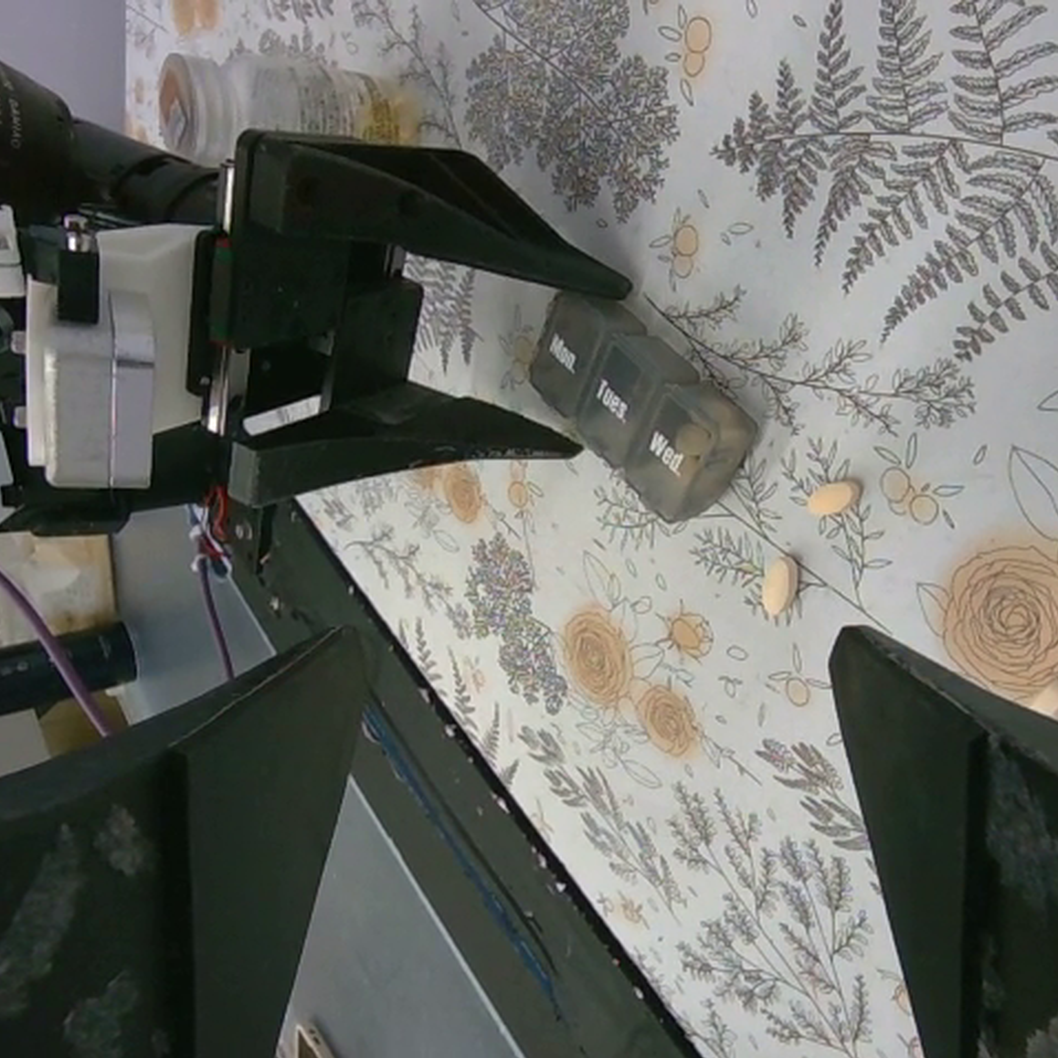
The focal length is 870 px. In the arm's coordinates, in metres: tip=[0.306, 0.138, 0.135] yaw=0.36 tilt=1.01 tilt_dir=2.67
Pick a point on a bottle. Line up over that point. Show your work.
Bottle: at (208, 100)
Spot straight below the gripper: (938, 546)
Error right in the image ≈ -0.252 m
Error up in the image ≈ 0.149 m
Image right, in the arm's axes = (cos(yaw), sin(yaw)) = (cos(0.36), sin(0.36)) = (0.936, 0.352)
Image up, in the arm's axes = (-sin(yaw), cos(yaw)) = (-0.352, 0.936)
Move = error right × image right + error up × image up = -0.252 × (0.936, 0.352) + 0.149 × (-0.352, 0.936) = (-0.288, 0.051) m
Goal = tip + move = (0.306, 0.138) + (-0.288, 0.051) = (0.018, 0.189) m
Length of the move = √((-0.288)² + 0.051²) = 0.292 m
Lined up already (within 0.02 m)? 0.292 ≥ 0.02, so no
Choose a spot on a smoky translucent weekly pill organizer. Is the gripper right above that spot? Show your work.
Smoky translucent weekly pill organizer: at (641, 407)
Spot straight below the gripper: (938, 546)
Error right in the image ≈ -0.090 m
Error up in the image ≈ 0.036 m
Image right, in the arm's axes = (cos(yaw), sin(yaw)) = (cos(0.36), sin(0.36)) = (0.936, 0.352)
Image up, in the arm's axes = (-sin(yaw), cos(yaw)) = (-0.352, 0.936)
Move = error right × image right + error up × image up = -0.090 × (0.936, 0.352) + 0.036 × (-0.352, 0.936) = (-0.097, 0.002) m
Goal = tip + move = (0.306, 0.138) + (-0.097, 0.002) = (0.209, 0.140) m
Length of the move = √((-0.097)² + 0.002²) = 0.097 m
Lined up (within 0.02 m)? 0.097 ≥ 0.02, so no
